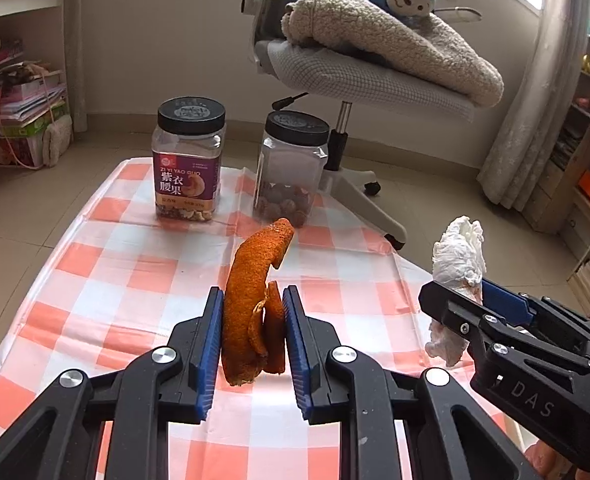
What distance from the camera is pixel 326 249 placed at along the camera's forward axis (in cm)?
46.4

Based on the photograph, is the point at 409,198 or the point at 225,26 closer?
the point at 225,26

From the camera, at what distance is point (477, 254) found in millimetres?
165

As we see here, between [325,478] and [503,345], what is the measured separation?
22.7cm

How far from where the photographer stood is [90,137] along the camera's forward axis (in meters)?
1.09

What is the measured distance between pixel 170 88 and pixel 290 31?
852 millimetres

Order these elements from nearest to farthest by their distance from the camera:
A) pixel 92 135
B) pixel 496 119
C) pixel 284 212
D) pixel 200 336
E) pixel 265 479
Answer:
pixel 200 336 → pixel 265 479 → pixel 284 212 → pixel 92 135 → pixel 496 119

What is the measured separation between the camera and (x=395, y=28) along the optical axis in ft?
1.43

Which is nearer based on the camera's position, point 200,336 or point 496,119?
point 200,336

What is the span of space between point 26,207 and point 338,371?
1092 mm

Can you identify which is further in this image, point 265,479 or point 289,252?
point 289,252

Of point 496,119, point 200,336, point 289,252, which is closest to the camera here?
point 200,336

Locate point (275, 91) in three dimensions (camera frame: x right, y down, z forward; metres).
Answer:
(-0.067, -0.610, 1.169)

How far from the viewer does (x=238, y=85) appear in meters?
1.13

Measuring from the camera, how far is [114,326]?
0.29m

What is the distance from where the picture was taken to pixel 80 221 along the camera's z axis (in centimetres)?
39.2

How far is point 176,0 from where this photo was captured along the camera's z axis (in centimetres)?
84.3

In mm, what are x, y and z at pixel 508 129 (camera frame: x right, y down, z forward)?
(1056, -498, 1158)

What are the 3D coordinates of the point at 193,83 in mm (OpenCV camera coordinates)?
(-400, -641, 1093)

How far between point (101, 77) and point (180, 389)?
4.591ft

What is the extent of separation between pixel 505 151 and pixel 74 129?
6.447 feet

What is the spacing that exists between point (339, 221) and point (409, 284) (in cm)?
16.2

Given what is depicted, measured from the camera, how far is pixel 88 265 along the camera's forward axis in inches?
13.40
